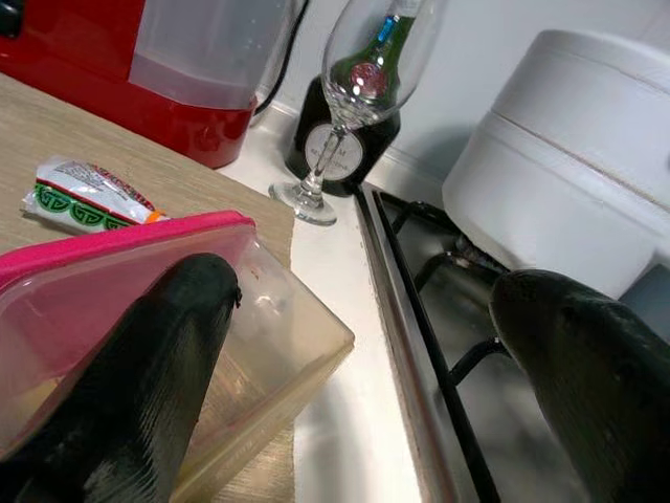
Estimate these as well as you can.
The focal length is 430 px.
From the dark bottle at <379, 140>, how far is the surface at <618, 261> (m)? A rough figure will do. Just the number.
0.23
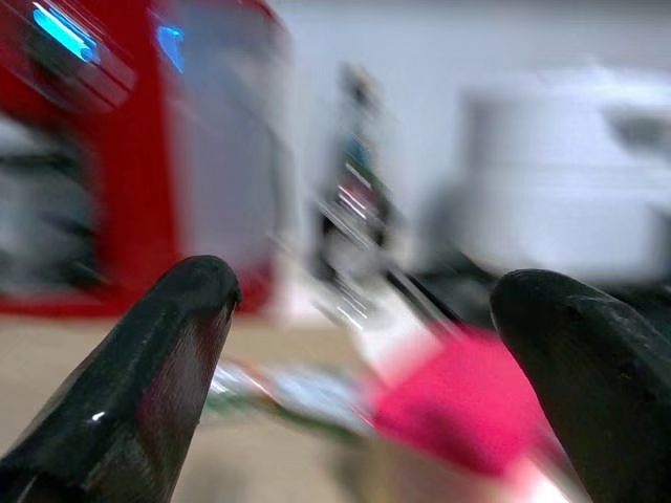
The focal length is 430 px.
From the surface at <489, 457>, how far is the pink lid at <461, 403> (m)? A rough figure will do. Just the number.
0.03
